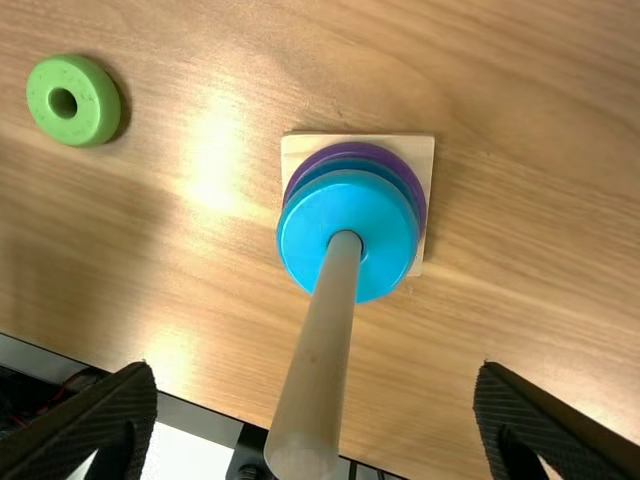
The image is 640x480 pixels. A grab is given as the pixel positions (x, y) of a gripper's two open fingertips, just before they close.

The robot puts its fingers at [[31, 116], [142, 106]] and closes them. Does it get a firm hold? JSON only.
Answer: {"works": true}

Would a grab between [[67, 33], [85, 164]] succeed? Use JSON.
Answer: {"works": true}

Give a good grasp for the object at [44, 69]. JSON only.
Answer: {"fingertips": [[67, 37], [98, 163]]}

